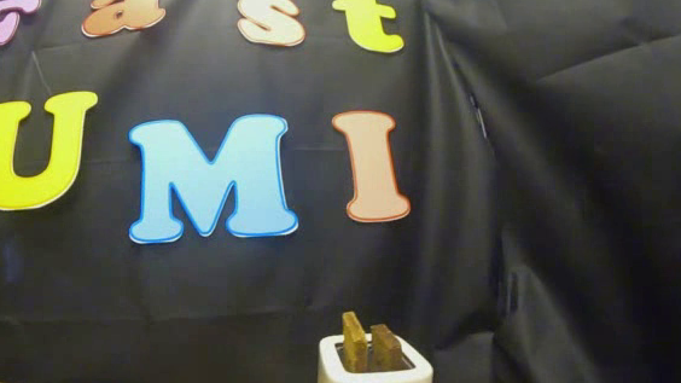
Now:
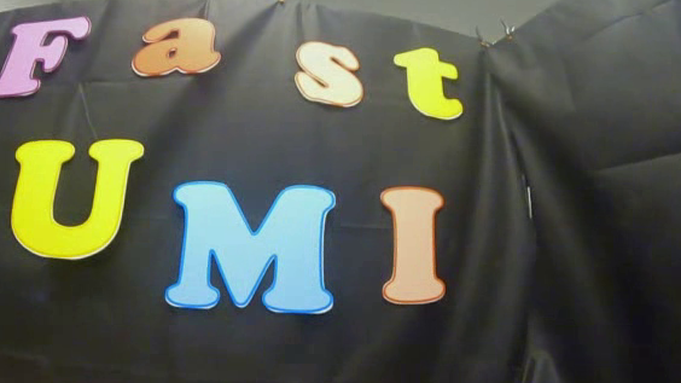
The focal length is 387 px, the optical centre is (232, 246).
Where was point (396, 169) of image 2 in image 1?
[345, 98]
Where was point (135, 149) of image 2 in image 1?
[89, 98]
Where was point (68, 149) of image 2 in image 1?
[24, 107]
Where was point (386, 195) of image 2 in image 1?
[338, 119]
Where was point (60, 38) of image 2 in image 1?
[13, 14]
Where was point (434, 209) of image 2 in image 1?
[386, 130]
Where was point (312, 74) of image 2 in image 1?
[254, 20]
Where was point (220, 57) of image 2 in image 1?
[165, 13]
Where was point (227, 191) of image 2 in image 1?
[181, 127]
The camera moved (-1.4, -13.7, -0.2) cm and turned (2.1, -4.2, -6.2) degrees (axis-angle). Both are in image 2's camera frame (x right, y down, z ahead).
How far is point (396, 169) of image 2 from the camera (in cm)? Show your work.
Same point in image 1: (345, 98)
Lens distortion: too large to triangulate
Depth by eye ≈ 85.8 cm
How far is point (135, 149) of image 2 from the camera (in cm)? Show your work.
Same point in image 1: (89, 98)
Lens distortion: too large to triangulate
Depth by eye ≈ 82.0 cm
